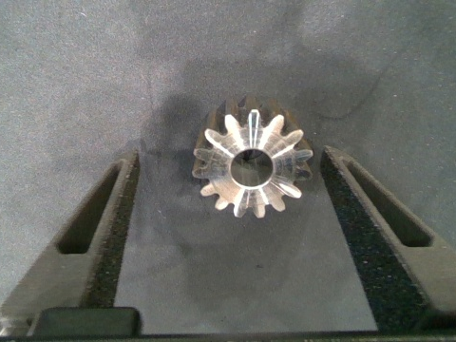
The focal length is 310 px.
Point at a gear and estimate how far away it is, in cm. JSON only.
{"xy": [252, 158], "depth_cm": 11.4}
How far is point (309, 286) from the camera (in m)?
0.16
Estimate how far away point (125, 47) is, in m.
0.11
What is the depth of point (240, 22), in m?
0.11
